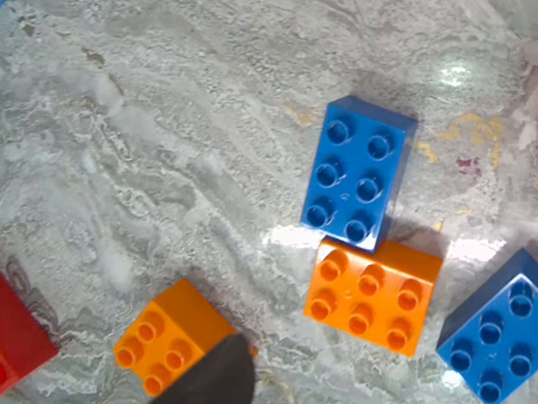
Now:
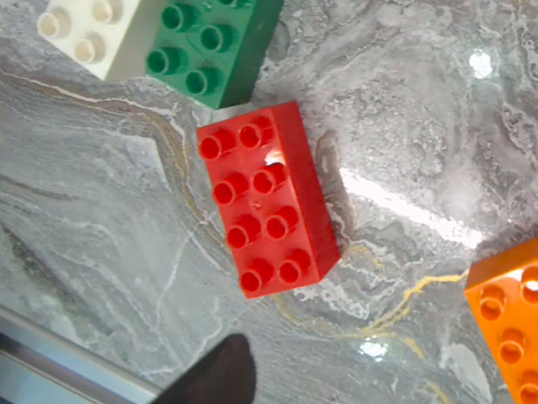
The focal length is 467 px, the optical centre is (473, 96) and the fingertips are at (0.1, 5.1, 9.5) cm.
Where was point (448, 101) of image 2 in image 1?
[78, 201]
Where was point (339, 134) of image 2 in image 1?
[17, 256]
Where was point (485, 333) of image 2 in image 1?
[139, 375]
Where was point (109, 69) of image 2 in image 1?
out of view
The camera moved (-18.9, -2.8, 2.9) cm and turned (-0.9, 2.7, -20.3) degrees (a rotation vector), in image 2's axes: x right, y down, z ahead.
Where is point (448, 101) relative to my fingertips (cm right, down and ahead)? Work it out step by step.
Match in image 1: (78, 201)
Lens distortion: small
Corrected for the turn = (78, 201) rotated by (0.9, -2.7, 20.3) degrees = (28, 44)
Disparity in x = 28 - 448 = -420 px
Pixels from centre = 28 - 473 = -445 px
Depth = (focal length * move right - pixels from centre * move ahead) / disparity = (467 * (-18.9) - (-445) * 2.9) / (-420) = (-8826.3 - (-1290.5)) / (-420) = -7535.8 / (-420) = 17.9 cm
Right of the camera = (x - centre x) * depth / focal length = (448 - 473) * 17.9 / 467 = -1.0 cm
Down from the camera = (y - centre y) * depth / focal length = (101 - 96) * 17.9 / 467 = 0.2 cm
Offset = (right, down, depth) - fingertips = (-1.0, 0.2, 17.9) - (0.1, 5.1, 9.5) = (-1.1, -4.9, 8.4) cm
Between the fingers? no
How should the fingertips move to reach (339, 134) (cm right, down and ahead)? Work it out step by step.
Match in image 1: (17, 256)
Lens distortion: small
Corrected for the turn = (17, 256) rotated by (0.9, -2.7, 20.3) degrees = (-55, 76)
Disparity in x = -55 - 339 = -394 px
Pixels from centre = -55 - 473 = -528 px
Depth = (focal length * move right - pixels from centre * move ahead) / disparity = (467 * (-18.9) - (-528) * 2.9) / (-394) = (-8826.3 - (-1531.2)) / (-394) = -7295.1 / (-394) = 18.5 cm
Right of the camera = (x - centre x) * depth / focal length = (339 - 473) * 18.5 / 467 = -5.3 cm
Down from the camera = (y - centre y) * depth / focal length = (134 - 96) * 18.5 / 467 = 1.5 cm
Offset = (right, down, depth) - fingertips = (-5.3, 1.5, 18.5) - (0.1, 5.1, 9.5) = (-5.4, -3.6, 9.0) cm
Between the fingers? no
